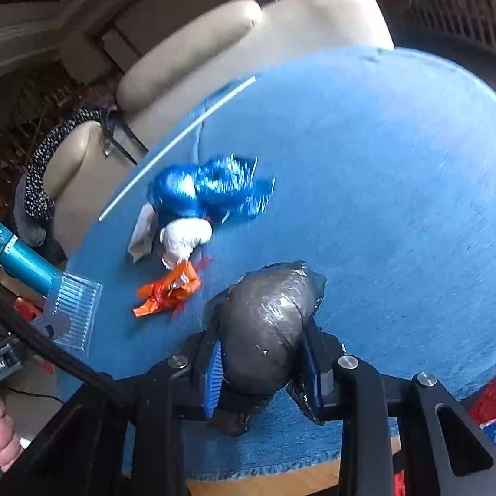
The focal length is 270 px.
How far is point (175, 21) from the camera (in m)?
3.14
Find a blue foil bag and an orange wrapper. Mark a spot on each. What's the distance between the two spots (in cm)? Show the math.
Blue foil bag: pixel (207, 191), depth ≈ 25.8 cm
Orange wrapper: pixel (168, 293), depth ≈ 24.0 cm
Gap in the image plane ≈ 10.5 cm
Depth gap = 25.8 - 24.0 = 1.8 cm
Total distance = sqrt(gap in the image plane^2 + depth gap^2) = sqrt(10.5^2 + 1.8^2) = 10.7 cm
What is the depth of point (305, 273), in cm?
11.4
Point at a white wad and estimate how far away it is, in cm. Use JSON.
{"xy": [185, 238], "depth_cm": 24.7}
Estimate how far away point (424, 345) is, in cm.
12.2
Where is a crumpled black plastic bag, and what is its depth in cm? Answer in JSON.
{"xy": [268, 325], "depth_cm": 8.9}
